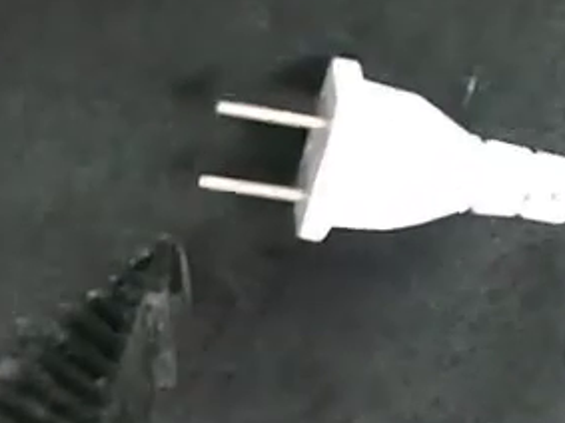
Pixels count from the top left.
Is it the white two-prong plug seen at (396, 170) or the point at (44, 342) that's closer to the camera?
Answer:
The point at (44, 342) is nearer.
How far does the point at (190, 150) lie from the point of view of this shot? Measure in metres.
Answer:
That's 0.134 m.
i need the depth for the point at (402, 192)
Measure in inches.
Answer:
Depth: 5.0 in.
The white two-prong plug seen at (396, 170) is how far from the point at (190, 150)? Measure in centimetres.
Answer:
It's about 3.1 cm.
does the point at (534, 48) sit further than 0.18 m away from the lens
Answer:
no
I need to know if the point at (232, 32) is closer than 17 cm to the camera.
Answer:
yes
